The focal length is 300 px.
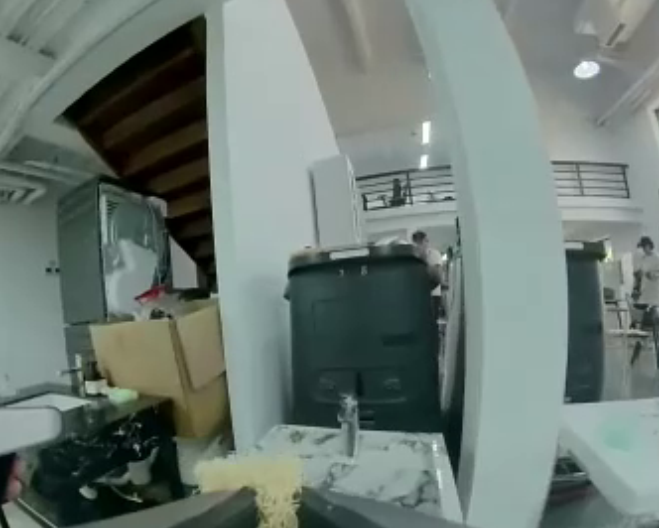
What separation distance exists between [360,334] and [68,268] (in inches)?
68.64

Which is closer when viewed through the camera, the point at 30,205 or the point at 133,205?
the point at 133,205

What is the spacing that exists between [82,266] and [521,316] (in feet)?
6.51

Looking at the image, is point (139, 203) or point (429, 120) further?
point (429, 120)

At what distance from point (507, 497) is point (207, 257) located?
10.102 feet

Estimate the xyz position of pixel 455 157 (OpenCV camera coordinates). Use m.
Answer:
(0.345, -0.297, 0.830)

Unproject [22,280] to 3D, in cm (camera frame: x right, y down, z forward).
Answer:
(-302.5, -2.5, 210.8)

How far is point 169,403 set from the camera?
2.811 ft

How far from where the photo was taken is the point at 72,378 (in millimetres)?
972

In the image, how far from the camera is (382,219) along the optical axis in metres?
5.86

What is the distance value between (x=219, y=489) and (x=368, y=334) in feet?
3.21

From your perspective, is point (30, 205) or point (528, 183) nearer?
point (528, 183)

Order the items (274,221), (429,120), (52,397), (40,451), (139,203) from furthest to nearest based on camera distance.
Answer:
(429,120)
(139,203)
(274,221)
(52,397)
(40,451)

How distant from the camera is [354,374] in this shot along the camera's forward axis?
1017 millimetres

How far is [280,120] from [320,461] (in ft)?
6.10

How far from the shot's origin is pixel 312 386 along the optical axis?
3.458ft

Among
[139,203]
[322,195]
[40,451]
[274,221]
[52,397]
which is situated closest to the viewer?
[40,451]

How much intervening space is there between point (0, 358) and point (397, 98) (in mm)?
6325

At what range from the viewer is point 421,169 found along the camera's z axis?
18.863 ft

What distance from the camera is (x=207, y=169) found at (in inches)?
88.56

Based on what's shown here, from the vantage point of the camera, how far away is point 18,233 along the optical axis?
2158 mm

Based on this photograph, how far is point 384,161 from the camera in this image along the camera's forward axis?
5561 mm

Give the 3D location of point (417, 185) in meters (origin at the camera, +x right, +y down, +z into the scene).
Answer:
(1.662, -1.497, 5.817)
